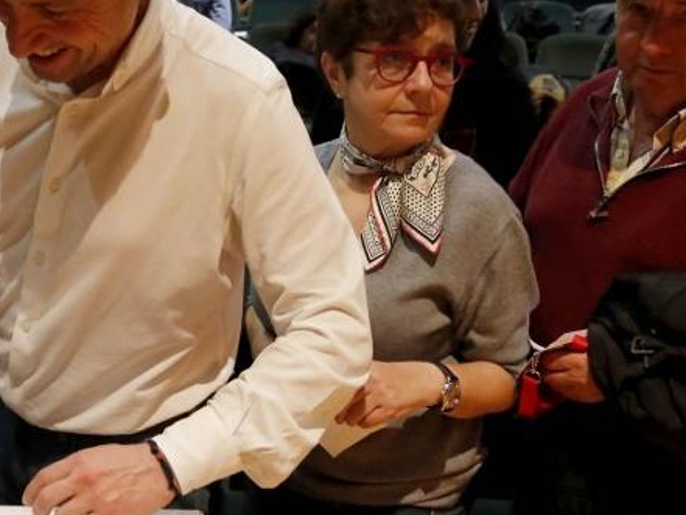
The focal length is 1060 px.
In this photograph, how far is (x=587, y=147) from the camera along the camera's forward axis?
1.65m

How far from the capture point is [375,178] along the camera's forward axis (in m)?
1.53

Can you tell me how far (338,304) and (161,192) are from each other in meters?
0.23

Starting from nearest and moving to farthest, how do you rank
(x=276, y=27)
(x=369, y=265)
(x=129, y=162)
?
(x=129, y=162) < (x=369, y=265) < (x=276, y=27)

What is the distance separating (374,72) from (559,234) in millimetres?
364

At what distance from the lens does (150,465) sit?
3.37ft

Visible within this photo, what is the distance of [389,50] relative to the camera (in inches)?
58.3

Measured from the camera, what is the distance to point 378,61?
149 centimetres

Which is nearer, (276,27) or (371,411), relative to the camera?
(371,411)

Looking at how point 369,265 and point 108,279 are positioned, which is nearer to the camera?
point 108,279

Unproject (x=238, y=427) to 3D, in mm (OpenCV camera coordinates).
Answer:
(-108, 172, 1074)

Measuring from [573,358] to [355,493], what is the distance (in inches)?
14.4

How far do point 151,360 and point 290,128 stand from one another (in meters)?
0.32

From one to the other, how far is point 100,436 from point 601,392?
638 mm

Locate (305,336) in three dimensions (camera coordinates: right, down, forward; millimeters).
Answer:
(-42, 83, 1120)

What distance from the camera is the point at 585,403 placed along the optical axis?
1570 millimetres

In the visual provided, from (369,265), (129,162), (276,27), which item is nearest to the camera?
(129,162)

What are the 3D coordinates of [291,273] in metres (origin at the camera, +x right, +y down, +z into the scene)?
(-0.06, 0.02, 1.15)

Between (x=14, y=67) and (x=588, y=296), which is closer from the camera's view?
(x=14, y=67)

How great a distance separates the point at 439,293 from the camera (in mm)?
1482

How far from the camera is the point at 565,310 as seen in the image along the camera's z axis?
1587 millimetres

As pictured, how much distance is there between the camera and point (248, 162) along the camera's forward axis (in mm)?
1148

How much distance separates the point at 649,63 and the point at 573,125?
204 millimetres
